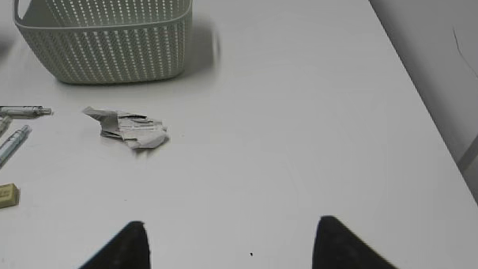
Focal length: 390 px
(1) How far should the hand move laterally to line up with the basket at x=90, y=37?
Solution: Left 153 mm
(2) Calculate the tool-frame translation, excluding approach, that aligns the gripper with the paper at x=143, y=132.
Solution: Left 96 mm, then down 73 mm
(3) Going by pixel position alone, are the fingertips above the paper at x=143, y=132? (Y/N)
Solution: N
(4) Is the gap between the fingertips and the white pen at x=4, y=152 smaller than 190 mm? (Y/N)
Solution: N
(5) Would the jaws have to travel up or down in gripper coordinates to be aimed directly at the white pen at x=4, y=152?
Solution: Down
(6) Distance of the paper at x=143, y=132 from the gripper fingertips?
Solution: 341 mm
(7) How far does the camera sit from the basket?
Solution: 438 mm
